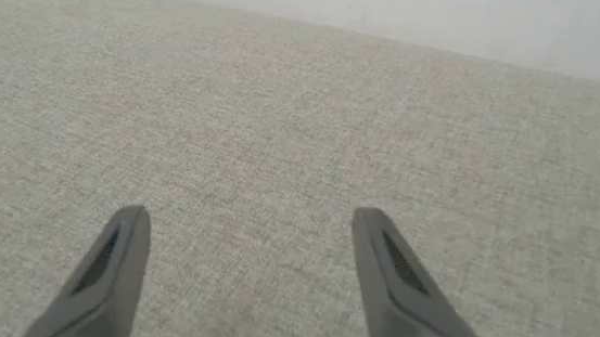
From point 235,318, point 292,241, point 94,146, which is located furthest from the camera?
point 94,146

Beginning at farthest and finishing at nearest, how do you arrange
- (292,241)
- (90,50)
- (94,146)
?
(90,50)
(94,146)
(292,241)

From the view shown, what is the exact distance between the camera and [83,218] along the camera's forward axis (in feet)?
0.488

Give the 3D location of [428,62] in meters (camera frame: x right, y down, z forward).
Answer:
(0.060, -0.050, 0.259)

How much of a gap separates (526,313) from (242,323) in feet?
0.220

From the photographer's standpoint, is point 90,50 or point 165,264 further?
point 90,50

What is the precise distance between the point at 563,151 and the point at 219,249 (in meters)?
0.127

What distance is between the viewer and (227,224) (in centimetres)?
15.0

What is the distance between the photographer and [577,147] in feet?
0.650

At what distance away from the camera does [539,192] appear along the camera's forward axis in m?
0.172

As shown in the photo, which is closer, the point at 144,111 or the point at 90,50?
the point at 144,111

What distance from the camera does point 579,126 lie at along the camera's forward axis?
0.696ft

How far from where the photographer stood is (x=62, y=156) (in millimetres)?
171

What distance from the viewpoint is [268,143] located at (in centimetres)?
18.4

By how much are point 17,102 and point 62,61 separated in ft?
0.130

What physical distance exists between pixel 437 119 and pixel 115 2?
0.210 meters

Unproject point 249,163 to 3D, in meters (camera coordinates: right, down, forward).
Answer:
(-0.017, -0.002, 0.174)

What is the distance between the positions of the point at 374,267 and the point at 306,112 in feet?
0.385

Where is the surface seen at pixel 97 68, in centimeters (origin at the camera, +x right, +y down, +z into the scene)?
(-8.8, -4.3, 22.5)

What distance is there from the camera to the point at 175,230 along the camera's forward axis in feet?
0.481

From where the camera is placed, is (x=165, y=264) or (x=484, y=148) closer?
(x=165, y=264)

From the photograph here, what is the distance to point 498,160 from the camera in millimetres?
185
